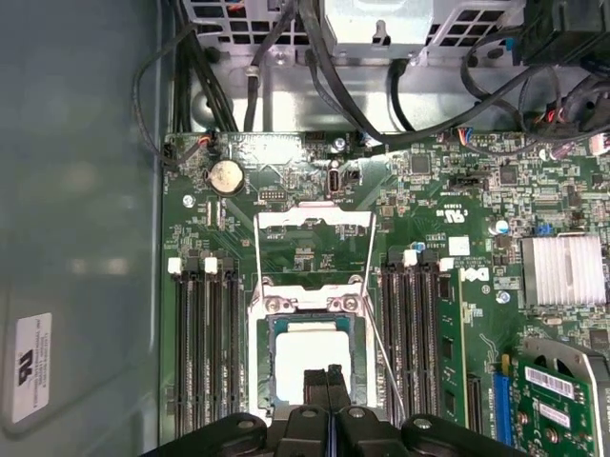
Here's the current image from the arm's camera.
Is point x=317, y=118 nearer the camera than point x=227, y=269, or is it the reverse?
point x=227, y=269
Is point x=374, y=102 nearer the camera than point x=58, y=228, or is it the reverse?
point x=58, y=228
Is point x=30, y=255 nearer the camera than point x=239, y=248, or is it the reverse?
point x=30, y=255
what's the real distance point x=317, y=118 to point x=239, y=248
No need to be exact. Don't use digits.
ten centimetres
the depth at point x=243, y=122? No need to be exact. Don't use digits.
twenty-six centimetres
